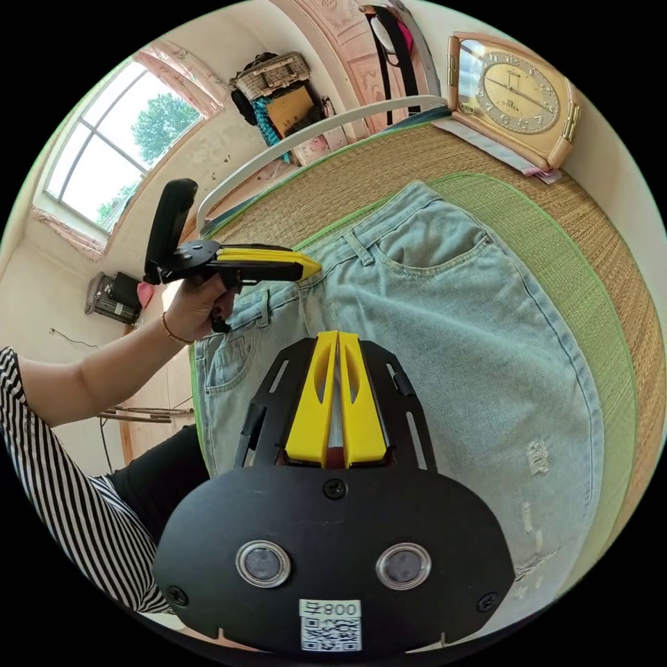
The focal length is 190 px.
the point at <310, 242>-the point at <433, 299> closer to camera: The point at <433, 299>
proximity winner the point at <467, 481> vs the point at <390, 407>: The point at <390, 407>
the point at <387, 328> observed depth: 17.3 centimetres
sensor-to-point at <444, 322> distance: 15.7 centimetres
range to the point at <209, 388>: 24.2 centimetres
